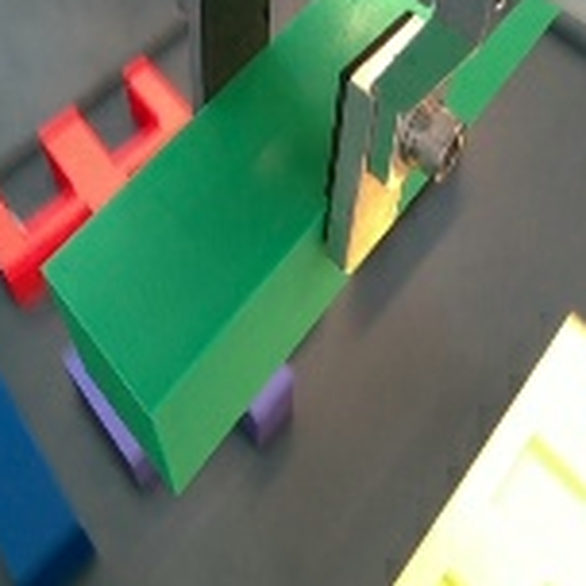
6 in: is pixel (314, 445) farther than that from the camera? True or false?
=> True
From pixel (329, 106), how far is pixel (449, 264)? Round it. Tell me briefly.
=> 12 in
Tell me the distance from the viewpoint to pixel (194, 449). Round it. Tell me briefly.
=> Roughly 5 in from the viewpoint.
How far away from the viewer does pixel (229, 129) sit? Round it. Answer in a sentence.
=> I'd estimate 5 in.
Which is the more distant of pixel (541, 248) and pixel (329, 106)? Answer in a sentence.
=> The more distant is pixel (541, 248).
